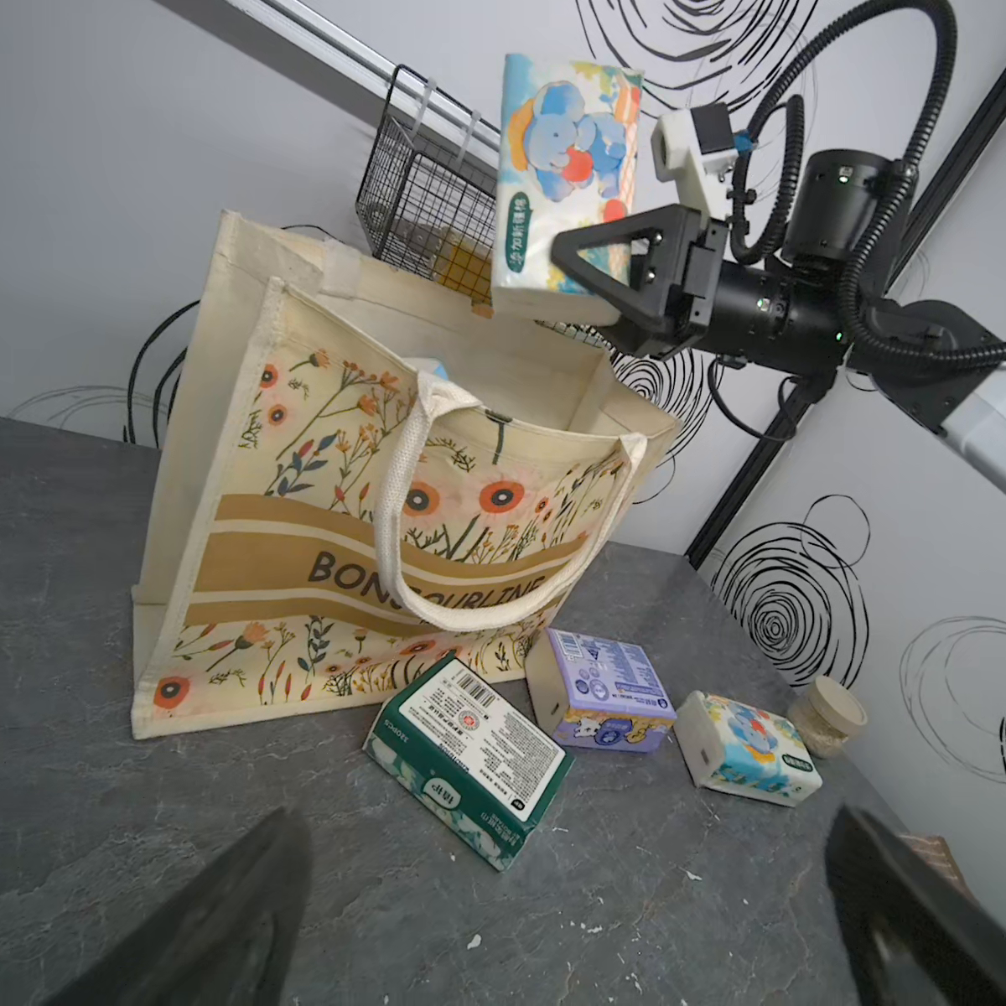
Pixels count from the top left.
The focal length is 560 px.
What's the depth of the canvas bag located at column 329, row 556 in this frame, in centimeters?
39.1 cm.
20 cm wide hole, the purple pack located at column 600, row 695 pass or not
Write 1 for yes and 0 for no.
1
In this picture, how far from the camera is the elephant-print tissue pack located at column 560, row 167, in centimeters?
34.6 cm.
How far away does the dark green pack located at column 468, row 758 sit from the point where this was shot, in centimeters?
41.8 cm.
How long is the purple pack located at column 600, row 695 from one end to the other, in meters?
0.155 m.
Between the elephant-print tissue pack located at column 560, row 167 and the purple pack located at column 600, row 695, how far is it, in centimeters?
41.9 cm.
